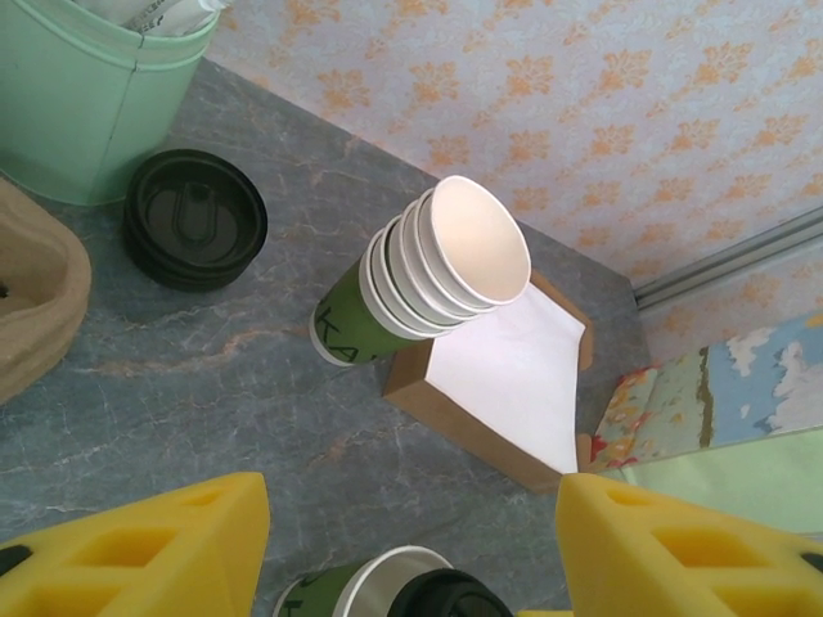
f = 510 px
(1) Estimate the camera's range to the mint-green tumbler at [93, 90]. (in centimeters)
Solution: Somewhere near 26.4 cm.
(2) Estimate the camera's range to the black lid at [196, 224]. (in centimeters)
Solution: Somewhere near 34.6 cm.
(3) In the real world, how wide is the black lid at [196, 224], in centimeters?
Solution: Looks like 9.0 cm.
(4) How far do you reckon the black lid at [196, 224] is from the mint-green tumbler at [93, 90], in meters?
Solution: Straight line: 0.102 m.
